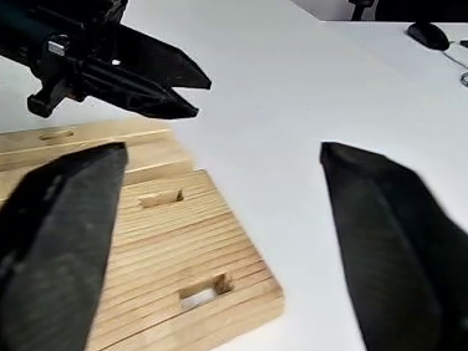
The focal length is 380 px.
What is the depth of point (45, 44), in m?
0.23
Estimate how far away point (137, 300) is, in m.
0.23
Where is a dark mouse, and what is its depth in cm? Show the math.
Location: (430, 35)
Opposite edges: (412, 25), (449, 47)
Size in the image = √((449 − 412)² + (47 − 25)²) = 43 px
Actual size ≈ 8.6 cm
Depth = focal length × actual size ÷ size in the image = 380 × 8.6 ÷ 43 = 76.0 cm
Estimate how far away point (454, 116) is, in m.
0.55
